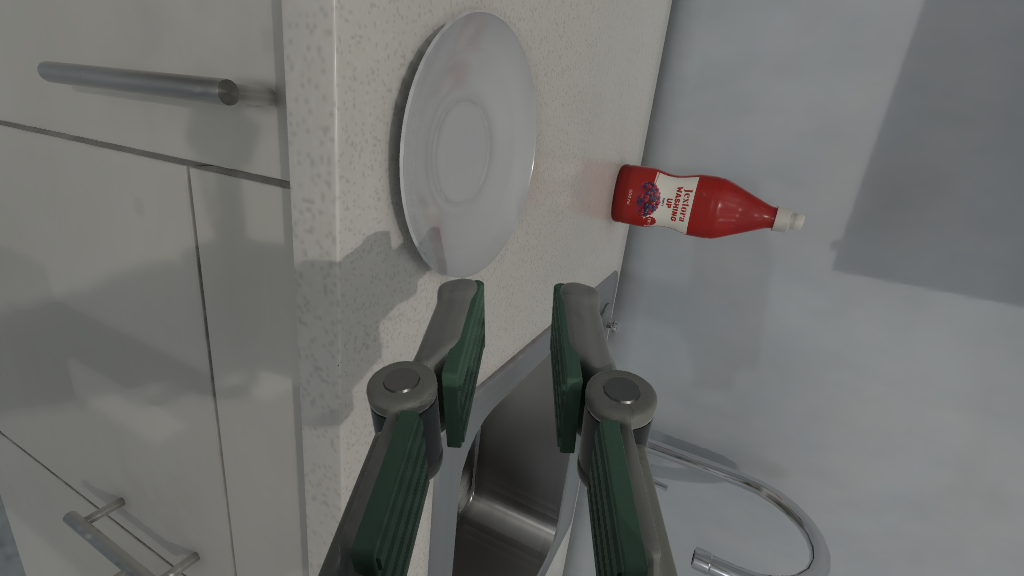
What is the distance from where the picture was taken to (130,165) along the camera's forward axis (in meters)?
0.342

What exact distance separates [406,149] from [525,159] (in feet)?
0.428

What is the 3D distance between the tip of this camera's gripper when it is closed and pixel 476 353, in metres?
0.012

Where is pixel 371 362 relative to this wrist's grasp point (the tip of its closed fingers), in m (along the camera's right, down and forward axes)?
(-0.077, 0.024, 0.119)

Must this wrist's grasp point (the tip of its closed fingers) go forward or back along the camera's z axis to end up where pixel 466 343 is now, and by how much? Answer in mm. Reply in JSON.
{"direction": "back", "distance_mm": 19}

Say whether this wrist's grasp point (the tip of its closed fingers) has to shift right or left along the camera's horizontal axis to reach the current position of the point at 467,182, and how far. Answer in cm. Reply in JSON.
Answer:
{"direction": "left", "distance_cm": 2.8}

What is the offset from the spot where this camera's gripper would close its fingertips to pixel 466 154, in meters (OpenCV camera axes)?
(-0.028, -0.095, 0.144)

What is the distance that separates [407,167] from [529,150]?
0.431ft

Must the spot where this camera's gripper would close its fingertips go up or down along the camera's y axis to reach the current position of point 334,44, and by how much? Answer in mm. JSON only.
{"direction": "up", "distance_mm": 112}

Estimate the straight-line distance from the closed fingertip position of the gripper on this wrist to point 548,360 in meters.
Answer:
0.633

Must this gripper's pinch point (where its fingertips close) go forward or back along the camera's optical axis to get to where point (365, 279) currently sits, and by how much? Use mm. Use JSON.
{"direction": "forward", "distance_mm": 99}

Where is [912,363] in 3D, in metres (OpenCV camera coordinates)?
(0.548, 0.103, 0.646)

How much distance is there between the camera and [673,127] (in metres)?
0.706

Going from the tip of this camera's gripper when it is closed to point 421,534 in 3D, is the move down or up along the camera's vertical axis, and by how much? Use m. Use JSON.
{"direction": "down", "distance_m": 0.172}

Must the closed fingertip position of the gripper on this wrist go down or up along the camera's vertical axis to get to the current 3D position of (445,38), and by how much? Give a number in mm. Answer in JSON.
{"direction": "up", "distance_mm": 132}

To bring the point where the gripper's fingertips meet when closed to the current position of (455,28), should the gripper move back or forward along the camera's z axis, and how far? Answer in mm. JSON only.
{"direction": "forward", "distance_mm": 88}

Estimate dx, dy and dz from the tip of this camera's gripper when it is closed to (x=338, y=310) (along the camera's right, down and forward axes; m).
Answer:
(-0.083, -0.005, 0.088)

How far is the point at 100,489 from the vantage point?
532 mm

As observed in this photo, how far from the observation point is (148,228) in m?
0.352

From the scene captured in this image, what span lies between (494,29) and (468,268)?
134 mm
